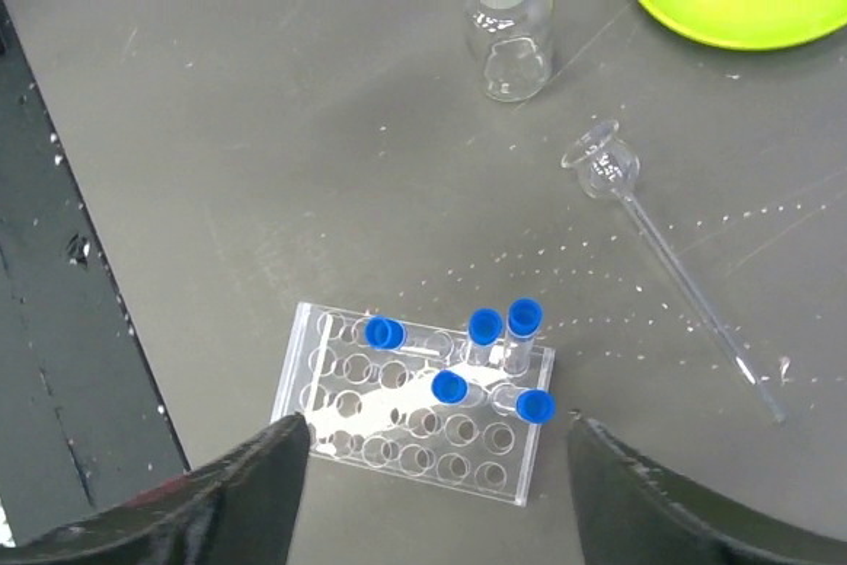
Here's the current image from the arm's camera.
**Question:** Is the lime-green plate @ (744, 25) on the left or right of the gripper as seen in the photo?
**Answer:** To line up with the lime-green plate @ (744, 25), the gripper must shift right.

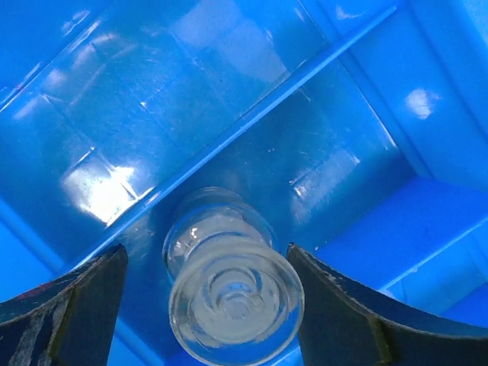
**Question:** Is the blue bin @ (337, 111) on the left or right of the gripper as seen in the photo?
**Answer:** To line up with the blue bin @ (337, 111), the gripper must shift right.

